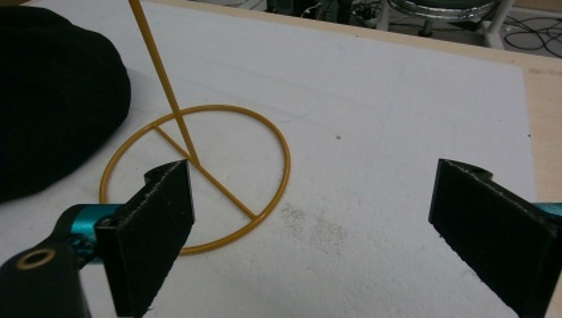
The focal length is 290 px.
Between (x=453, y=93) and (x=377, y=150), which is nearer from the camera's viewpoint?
(x=377, y=150)

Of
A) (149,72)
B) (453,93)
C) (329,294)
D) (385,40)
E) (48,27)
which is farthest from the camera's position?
(385,40)

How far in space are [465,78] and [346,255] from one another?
25.3 cm

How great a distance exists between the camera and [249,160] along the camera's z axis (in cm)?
25.0

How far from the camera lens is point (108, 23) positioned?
0.461 m

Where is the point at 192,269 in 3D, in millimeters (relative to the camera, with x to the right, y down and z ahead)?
(-58, 73, 189)

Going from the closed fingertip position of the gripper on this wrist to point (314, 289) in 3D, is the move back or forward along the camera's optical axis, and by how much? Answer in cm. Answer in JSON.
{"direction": "forward", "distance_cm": 6.5}

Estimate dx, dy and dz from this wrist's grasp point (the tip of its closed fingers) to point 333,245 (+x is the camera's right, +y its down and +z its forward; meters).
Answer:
(0.027, 0.053, 0.083)

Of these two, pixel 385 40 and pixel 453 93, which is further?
pixel 385 40

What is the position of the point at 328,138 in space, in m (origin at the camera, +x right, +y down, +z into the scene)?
(0.043, -0.018, 0.263)

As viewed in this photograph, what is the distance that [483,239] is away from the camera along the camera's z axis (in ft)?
0.249

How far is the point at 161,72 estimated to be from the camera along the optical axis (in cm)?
17.6

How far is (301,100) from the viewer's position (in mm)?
304

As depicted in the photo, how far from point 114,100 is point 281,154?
16.3 centimetres

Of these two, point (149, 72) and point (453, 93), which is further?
point (149, 72)

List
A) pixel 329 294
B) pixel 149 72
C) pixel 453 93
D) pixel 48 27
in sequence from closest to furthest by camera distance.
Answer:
pixel 329 294 → pixel 48 27 → pixel 453 93 → pixel 149 72

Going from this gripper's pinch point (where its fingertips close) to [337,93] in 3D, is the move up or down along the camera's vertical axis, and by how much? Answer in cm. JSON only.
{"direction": "up", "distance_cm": 7.6}

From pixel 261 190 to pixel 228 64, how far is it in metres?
0.198

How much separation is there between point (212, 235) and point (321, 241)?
76mm

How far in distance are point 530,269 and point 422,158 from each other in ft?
0.634

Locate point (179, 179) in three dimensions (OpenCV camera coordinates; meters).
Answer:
(-0.031, 0.006, 0.089)

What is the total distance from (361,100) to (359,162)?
0.284 ft

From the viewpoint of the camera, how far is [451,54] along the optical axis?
34.9 cm

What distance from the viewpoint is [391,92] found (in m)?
0.306

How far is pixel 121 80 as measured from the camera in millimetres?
275

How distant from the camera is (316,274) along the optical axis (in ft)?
0.601

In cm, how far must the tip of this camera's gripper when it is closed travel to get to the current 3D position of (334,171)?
13.1
